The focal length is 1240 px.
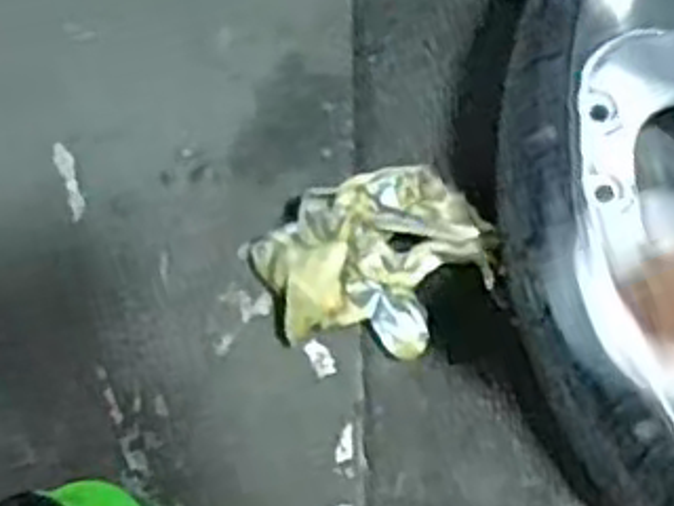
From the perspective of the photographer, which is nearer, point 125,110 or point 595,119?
point 595,119

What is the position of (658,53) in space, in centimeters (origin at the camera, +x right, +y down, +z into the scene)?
(12.5, -7.7, 48.0)

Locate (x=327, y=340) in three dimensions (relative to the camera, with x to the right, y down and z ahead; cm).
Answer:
(-0.5, 4.8, 68.5)

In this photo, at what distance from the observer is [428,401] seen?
0.68 meters

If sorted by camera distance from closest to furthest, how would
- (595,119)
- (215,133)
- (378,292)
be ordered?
(595,119)
(378,292)
(215,133)

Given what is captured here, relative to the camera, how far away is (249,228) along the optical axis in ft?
2.32

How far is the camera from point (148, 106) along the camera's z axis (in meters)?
0.73

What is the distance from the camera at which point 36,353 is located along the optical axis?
0.70m

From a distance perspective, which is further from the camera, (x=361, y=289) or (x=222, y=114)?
(x=222, y=114)

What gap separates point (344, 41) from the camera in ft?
2.42

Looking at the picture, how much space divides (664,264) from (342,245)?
0.812 ft

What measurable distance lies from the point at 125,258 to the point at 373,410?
0.17m

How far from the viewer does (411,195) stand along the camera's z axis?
0.65 metres

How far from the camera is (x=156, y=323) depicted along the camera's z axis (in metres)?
0.70

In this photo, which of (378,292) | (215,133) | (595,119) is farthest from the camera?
(215,133)

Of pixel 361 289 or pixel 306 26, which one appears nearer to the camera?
pixel 361 289

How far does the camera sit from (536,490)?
0.67 meters

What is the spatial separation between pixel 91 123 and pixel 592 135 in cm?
34.2

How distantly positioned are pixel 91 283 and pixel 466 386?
0.22m

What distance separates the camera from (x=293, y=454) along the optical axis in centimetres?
67.6

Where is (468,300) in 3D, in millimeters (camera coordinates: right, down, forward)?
(72, 26, 682)

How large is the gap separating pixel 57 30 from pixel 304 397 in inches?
10.38

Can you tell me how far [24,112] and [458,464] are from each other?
0.32 metres
